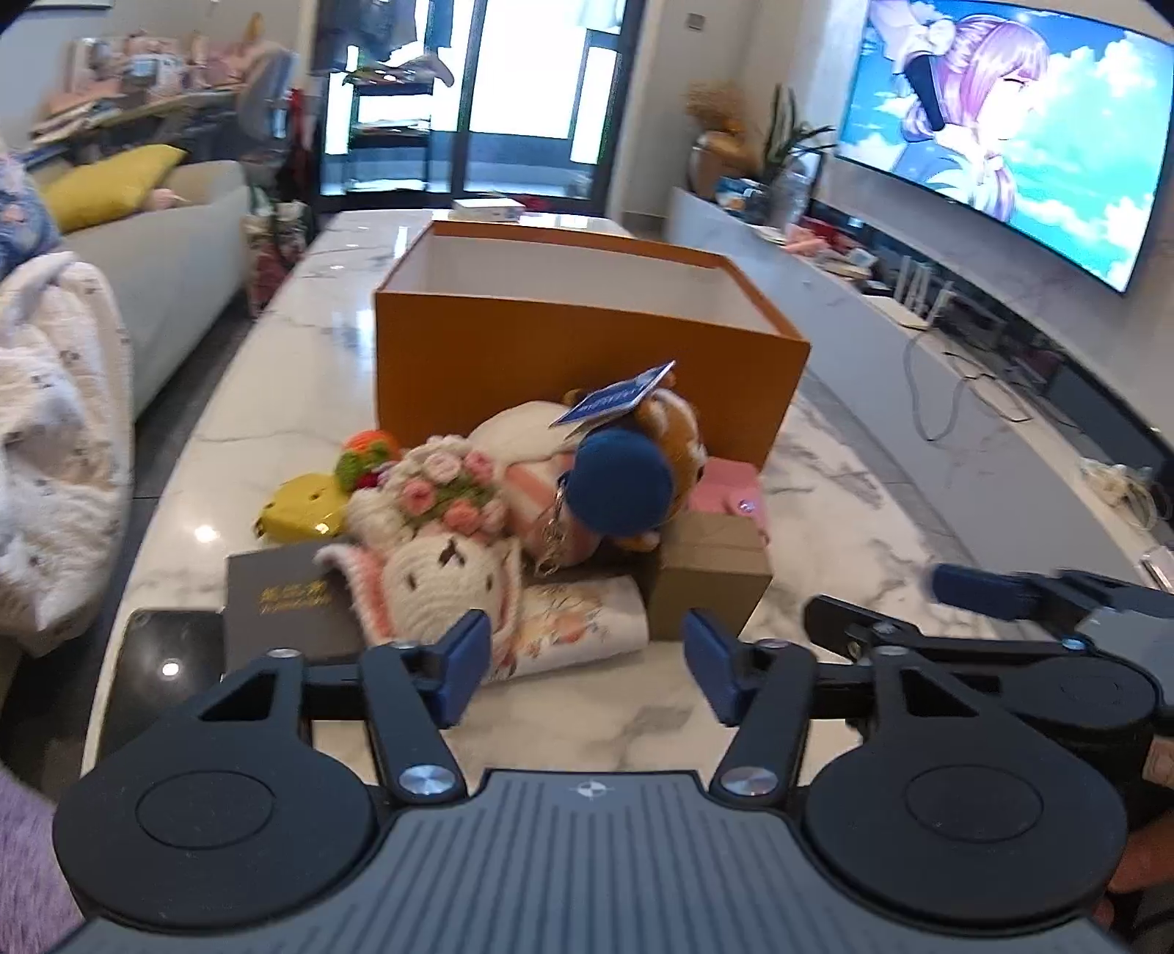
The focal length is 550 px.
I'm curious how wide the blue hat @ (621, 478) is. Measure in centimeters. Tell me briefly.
The width of the blue hat @ (621, 478) is 4.2 centimeters.
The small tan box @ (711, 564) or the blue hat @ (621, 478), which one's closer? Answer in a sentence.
Between the small tan box @ (711, 564) and the blue hat @ (621, 478), the nearer to the camera turns out to be the blue hat.
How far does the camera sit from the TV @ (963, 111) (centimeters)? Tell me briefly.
The TV @ (963, 111) appears at a camera distance of 94.4 centimeters.
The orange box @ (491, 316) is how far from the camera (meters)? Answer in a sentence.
In camera coordinates, the orange box @ (491, 316) has a depth of 0.320 meters.
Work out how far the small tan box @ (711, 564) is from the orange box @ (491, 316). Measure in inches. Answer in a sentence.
The distance of the small tan box @ (711, 564) from the orange box @ (491, 316) is about 7.7 inches.
